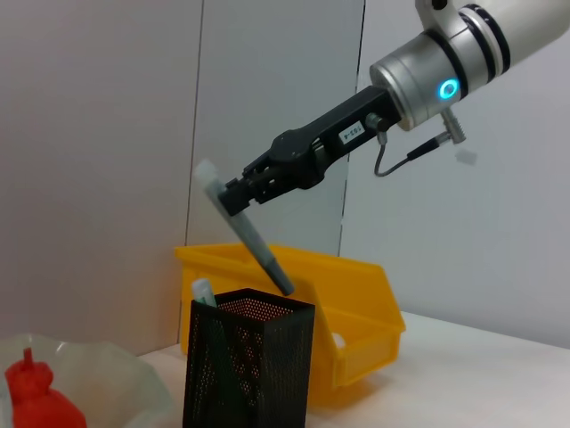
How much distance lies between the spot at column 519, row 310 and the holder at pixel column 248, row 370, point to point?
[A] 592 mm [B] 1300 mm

A

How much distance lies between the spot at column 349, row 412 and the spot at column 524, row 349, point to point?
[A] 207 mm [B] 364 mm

B

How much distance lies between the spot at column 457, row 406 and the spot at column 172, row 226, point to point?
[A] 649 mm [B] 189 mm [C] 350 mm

C

